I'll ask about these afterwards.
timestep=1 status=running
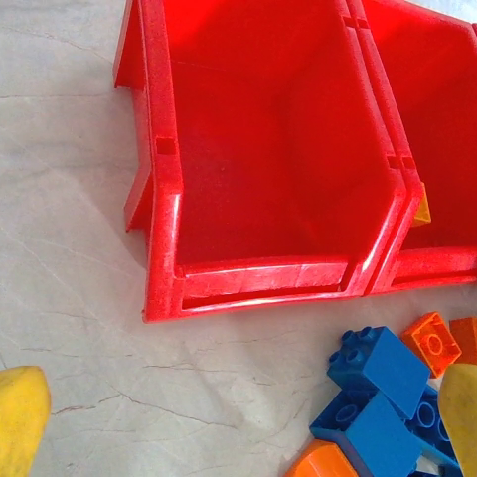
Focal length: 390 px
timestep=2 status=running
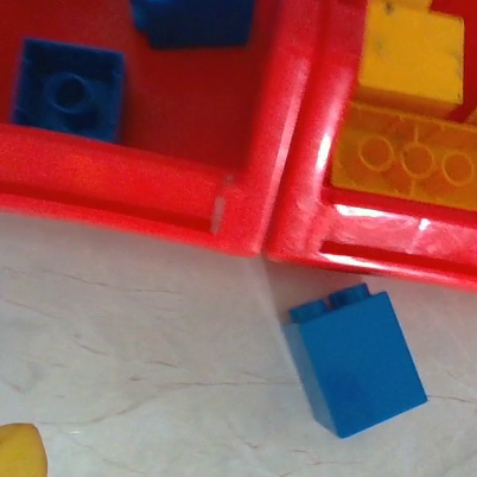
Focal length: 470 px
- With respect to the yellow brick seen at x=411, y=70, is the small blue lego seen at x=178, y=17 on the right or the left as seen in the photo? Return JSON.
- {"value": "left"}
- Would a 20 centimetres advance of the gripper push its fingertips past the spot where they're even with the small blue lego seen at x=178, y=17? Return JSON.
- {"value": true}
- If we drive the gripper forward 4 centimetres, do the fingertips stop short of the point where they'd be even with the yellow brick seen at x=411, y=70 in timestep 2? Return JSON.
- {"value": true}
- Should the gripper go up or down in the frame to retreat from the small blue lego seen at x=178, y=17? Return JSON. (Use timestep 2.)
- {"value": "down"}
